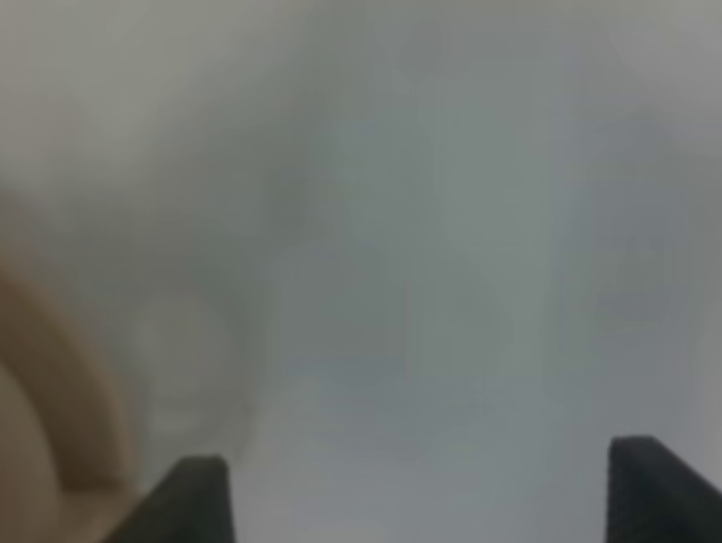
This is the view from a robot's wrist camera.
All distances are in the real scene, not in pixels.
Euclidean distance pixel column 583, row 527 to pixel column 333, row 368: 6.5cm
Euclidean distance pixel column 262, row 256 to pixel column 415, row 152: 3.7cm
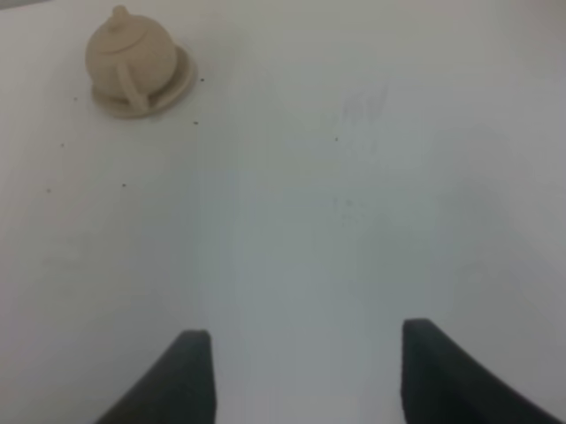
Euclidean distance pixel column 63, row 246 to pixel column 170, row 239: 9.5cm
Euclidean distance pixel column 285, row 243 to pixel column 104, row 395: 16.7cm
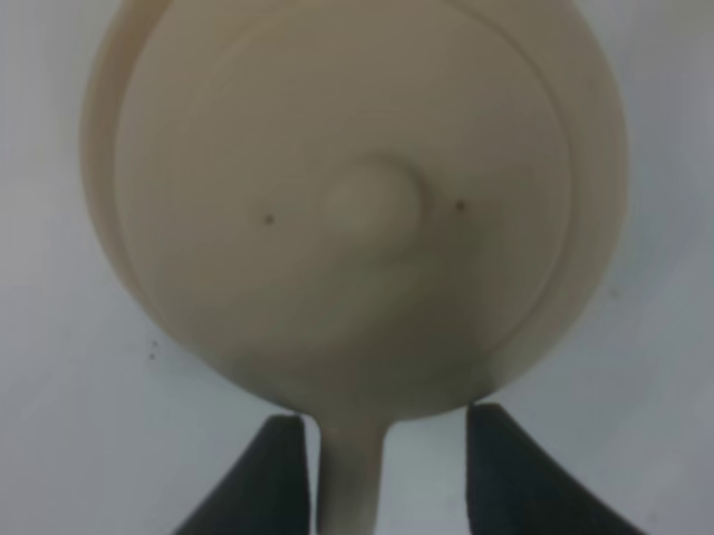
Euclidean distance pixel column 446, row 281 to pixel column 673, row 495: 9.8cm
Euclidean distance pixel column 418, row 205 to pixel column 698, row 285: 8.3cm
